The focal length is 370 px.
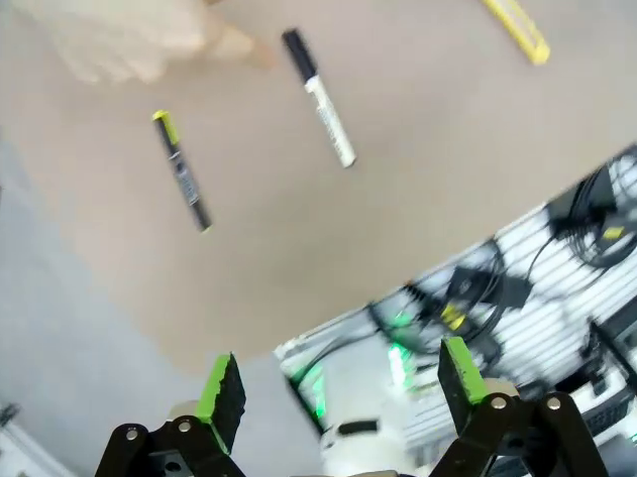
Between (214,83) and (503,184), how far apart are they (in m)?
0.307

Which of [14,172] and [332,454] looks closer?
[332,454]

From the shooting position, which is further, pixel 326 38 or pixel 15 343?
pixel 15 343

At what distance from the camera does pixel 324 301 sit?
41.0cm

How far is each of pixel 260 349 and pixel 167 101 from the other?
0.310 metres

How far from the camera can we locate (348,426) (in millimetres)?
441

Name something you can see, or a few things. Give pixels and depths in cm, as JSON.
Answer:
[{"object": "marker", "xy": [320, 100], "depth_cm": 32.2}]

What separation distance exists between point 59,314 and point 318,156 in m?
1.916

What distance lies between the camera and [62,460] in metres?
2.344

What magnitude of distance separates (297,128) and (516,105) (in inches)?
8.68

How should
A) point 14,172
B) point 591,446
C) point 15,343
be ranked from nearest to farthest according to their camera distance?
point 591,446, point 14,172, point 15,343

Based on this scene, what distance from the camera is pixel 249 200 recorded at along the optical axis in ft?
1.201

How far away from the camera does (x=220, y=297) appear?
41.5cm

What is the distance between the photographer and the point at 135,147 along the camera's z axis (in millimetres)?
348

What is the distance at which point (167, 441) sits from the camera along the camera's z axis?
89 mm

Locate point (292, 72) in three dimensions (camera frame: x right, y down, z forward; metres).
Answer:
(-0.024, -0.154, 0.314)

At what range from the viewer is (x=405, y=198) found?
358mm

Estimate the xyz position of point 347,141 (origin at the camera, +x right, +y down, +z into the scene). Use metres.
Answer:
(0.028, -0.092, 0.338)
